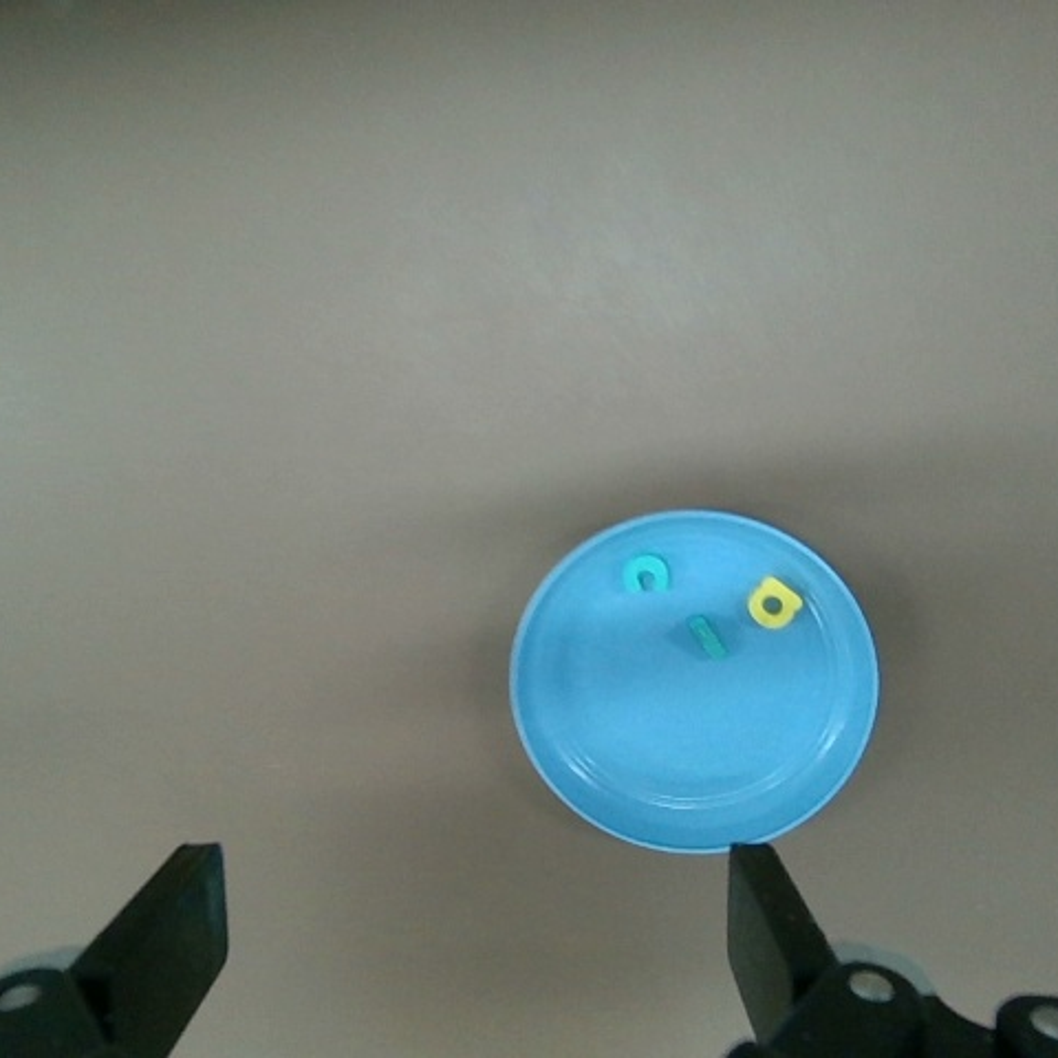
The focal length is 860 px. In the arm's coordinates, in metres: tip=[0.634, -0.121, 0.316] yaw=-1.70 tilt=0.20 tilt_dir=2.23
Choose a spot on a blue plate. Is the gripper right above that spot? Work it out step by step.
Blue plate: at (695, 671)
Where the gripper would land: (595, 519)
Error right in the picture: about 0.055 m
Error up in the picture: about -0.085 m
Picture right, in the arm's axes = (cos(yaw), sin(yaw)) = (cos(-1.70), sin(-1.70)) = (-0.129, -0.992)
Picture up, in the arm's axes = (-sin(yaw), cos(yaw)) = (0.992, -0.129)
Move = error right * picture right + error up * picture up = 0.055 * (-0.129, -0.992) + (-0.085) * (0.992, -0.129) = (-0.091, -0.044) m
New position = tip + move = (0.634, -0.121) + (-0.091, -0.044) = (0.543, -0.165) m
Length of the move = sqrt((-0.091)^2 + (-0.044)^2) = 0.101 m
Lined up (within 0.02 m)? 0.101 >= 0.02, so no
